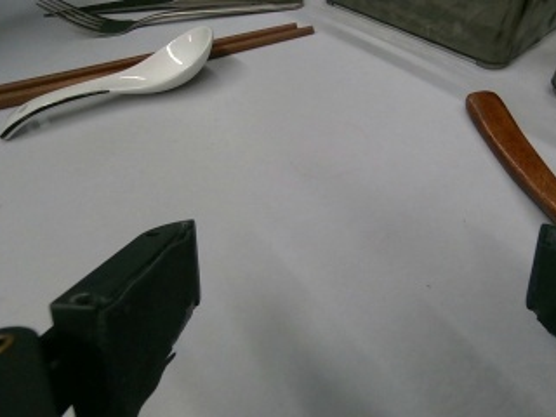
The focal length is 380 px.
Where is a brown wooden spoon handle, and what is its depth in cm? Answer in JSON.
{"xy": [520, 160], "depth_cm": 15.5}
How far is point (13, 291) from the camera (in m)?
0.150
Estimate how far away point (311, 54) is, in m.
0.233
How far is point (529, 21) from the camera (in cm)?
19.0
